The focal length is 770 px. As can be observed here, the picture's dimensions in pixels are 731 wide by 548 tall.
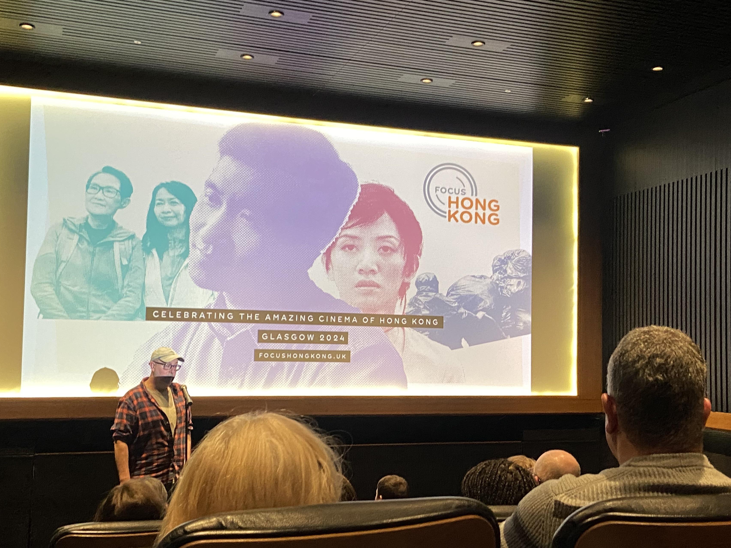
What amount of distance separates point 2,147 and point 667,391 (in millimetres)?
5686

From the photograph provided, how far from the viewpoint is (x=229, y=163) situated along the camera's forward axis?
6.49 metres

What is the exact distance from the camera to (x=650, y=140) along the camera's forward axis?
23.3ft

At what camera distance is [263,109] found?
6.64m

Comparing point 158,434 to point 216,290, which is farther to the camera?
point 216,290

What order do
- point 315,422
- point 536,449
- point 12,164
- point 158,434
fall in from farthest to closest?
point 536,449
point 12,164
point 158,434
point 315,422

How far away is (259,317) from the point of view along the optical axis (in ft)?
21.2

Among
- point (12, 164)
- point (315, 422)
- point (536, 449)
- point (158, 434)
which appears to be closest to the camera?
point (315, 422)

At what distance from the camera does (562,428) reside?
287 inches

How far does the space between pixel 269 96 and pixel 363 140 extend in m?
0.91

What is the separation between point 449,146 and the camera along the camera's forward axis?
283 inches

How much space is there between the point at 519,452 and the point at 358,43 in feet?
12.9

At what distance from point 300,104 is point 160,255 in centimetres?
181

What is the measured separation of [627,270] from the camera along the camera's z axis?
23.9 ft

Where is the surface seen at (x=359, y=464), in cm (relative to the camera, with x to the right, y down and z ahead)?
(-5, 165, 664)

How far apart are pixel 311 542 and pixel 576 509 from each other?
619 mm

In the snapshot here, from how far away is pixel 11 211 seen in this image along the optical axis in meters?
5.91

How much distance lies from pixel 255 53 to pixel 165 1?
1.01m

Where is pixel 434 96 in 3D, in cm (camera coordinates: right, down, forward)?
(61, -158, 682)

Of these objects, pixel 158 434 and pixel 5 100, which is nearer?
pixel 158 434

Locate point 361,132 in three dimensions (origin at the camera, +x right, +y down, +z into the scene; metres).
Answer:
(-0.04, -1.28, 6.91)

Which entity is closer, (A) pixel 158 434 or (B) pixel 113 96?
(A) pixel 158 434

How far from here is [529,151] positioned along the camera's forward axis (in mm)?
7437
